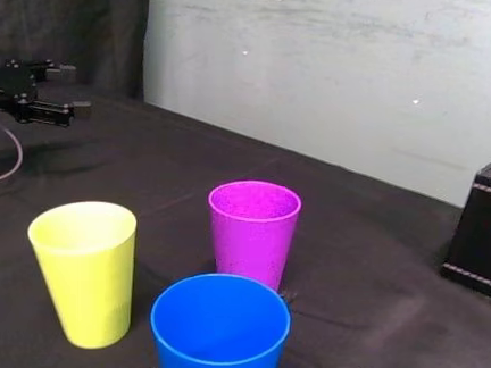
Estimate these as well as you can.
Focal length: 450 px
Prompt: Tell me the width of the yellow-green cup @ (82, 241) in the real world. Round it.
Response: It's about 5 centimetres across.

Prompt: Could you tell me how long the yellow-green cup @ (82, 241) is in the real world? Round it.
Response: My estimate is 9 centimetres.

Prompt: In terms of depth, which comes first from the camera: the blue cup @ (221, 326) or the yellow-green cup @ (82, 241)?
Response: It looks like the blue cup is nearer.

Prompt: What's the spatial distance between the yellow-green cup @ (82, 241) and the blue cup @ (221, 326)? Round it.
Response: Roughly 12 centimetres.

